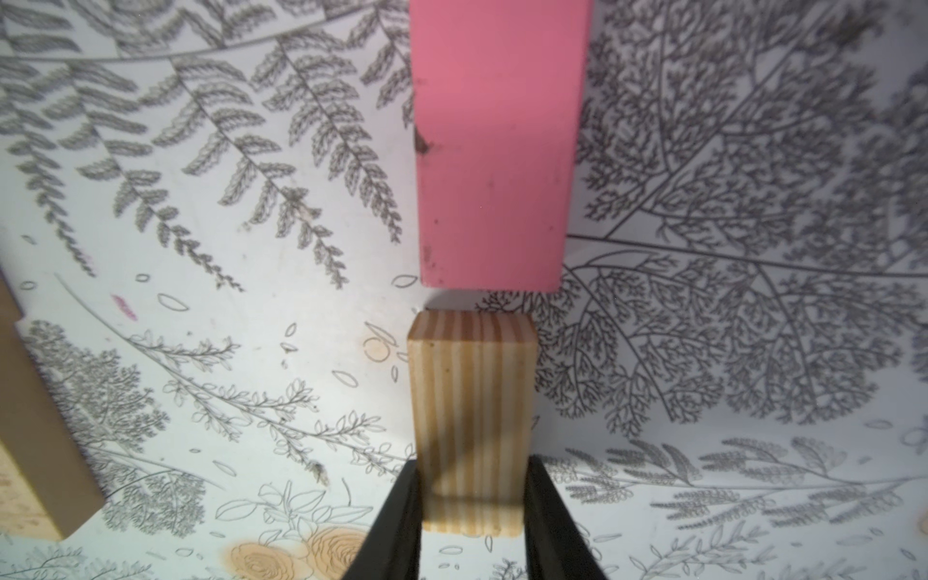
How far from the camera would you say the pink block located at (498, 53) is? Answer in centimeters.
5.4 centimeters
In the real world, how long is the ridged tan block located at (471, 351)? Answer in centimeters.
5.9 centimeters
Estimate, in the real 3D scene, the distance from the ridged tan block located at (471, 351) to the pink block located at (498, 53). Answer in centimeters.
5.4 centimeters
